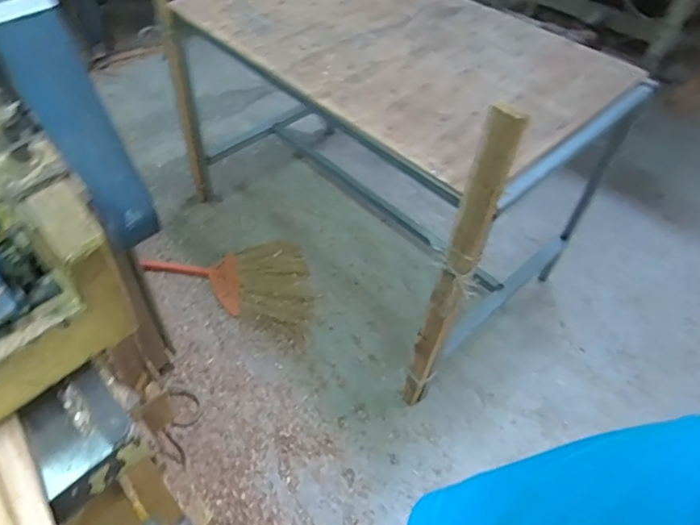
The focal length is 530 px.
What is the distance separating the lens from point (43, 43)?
67.4cm

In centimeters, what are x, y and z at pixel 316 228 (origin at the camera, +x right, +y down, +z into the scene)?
(-13.2, -13.4, 203.0)

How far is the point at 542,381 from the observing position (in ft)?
5.372

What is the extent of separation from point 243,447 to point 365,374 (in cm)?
41.4

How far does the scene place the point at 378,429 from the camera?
4.963 ft

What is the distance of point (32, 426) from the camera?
2.220 feet

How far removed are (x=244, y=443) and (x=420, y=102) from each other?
101.0 centimetres

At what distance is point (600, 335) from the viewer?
1.749 m

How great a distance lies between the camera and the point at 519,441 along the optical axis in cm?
150.8

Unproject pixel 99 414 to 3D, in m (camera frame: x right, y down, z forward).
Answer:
(-0.329, 0.198, 0.680)

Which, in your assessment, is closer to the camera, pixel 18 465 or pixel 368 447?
pixel 18 465

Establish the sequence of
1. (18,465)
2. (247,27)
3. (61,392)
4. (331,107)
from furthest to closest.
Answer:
(247,27) → (331,107) → (61,392) → (18,465)

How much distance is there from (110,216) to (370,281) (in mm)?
1117

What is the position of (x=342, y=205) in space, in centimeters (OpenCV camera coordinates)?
(-3.3, -22.7, 204.8)

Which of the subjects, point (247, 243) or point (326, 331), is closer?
point (326, 331)

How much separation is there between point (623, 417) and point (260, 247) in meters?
1.219

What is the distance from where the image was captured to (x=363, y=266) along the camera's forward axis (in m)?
1.821

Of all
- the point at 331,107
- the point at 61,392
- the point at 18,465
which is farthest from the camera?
the point at 331,107

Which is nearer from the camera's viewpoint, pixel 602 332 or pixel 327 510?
pixel 327 510

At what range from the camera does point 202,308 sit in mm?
1719

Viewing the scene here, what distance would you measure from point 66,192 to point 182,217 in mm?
1458

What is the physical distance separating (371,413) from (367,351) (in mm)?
199

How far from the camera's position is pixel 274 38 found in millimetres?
1311
